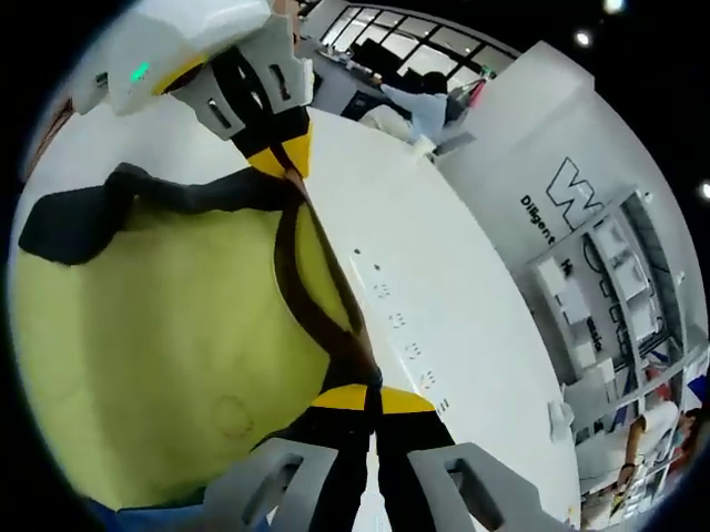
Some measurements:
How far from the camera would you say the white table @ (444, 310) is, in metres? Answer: The white table @ (444, 310) appears at a camera distance of 0.349 metres.
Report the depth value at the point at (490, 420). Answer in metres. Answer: The distance from the camera to the point at (490, 420) is 0.283 metres.
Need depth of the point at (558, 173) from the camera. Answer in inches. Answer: The point at (558, 173) is at a depth of 60.6 inches.
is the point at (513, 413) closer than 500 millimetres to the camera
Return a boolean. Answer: true
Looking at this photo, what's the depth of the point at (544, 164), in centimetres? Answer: The distance from the camera to the point at (544, 164) is 160.0 centimetres.
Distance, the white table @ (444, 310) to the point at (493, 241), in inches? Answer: The Euclidean distance from the white table @ (444, 310) to the point at (493, 241) measures 85.8 inches.
